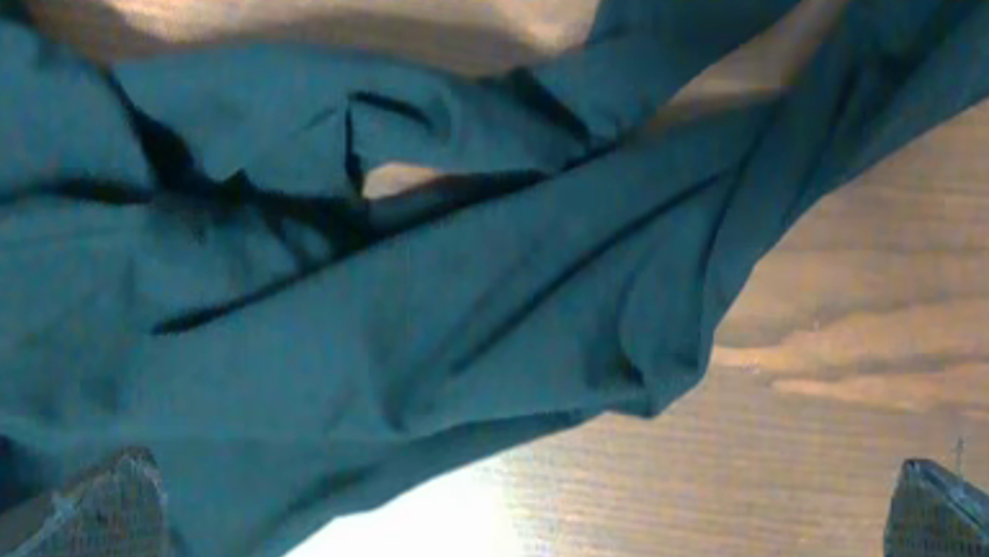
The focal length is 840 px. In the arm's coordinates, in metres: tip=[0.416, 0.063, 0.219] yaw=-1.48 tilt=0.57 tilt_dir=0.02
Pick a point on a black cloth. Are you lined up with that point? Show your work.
Black cloth: pixel (148, 284)
Where the gripper would land: (499, 390)
Offset right in the image: about -0.122 m
Offset up in the image: about 0.035 m
Image right, in the arm's axes = (cos(yaw), sin(yaw)) = (cos(-1.48), sin(-1.48)) = (0.091, -0.996)
Image up, in the arm's axes = (-sin(yaw), cos(yaw)) = (0.996, 0.091)
Move = offset right * image right + offset up * image up = -0.122 * (0.091, -0.996) + 0.035 * (0.996, 0.091) = (0.024, 0.125) m
Target = tip + move = (0.416, 0.063) + (0.024, 0.125) = (0.440, 0.188) m
Distance to move = sqrt(0.024^2 + 0.125^2) = 0.127 m
Lined up (within 0.02 m)? 0.127 >= 0.02, so no
